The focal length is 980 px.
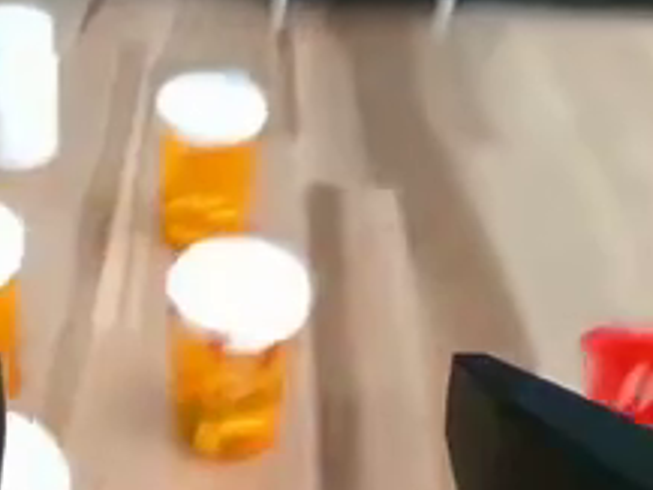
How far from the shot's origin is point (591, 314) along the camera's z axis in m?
0.431

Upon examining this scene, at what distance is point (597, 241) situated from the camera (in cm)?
47.3

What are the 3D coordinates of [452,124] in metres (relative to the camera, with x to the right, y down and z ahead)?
(0.064, -0.065, 0.541)

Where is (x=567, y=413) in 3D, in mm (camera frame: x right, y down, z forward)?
(21, 15, 94)

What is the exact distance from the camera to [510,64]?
603 millimetres

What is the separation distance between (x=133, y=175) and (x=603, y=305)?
21.6 centimetres

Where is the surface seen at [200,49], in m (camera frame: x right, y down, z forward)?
(-0.076, -0.117, 0.577)

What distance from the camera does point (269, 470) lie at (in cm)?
34.1

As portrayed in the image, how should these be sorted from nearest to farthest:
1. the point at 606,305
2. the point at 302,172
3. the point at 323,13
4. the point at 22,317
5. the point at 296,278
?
the point at 296,278, the point at 22,317, the point at 606,305, the point at 302,172, the point at 323,13

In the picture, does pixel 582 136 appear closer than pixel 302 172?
No

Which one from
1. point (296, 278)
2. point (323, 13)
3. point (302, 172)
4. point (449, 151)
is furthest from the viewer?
point (323, 13)

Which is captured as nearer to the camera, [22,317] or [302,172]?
[22,317]

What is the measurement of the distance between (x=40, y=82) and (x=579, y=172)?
27.0 centimetres

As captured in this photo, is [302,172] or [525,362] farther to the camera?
[302,172]

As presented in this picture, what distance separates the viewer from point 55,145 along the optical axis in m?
0.467

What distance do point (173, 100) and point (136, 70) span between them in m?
0.161

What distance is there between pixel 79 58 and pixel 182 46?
0.062 metres

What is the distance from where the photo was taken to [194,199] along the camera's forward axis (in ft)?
1.358

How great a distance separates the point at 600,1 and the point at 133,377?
1.493ft

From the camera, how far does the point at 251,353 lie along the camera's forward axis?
0.989 feet

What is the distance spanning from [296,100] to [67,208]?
6.20 inches

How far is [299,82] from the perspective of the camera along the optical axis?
55.8 centimetres

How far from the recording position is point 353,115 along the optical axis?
538 millimetres
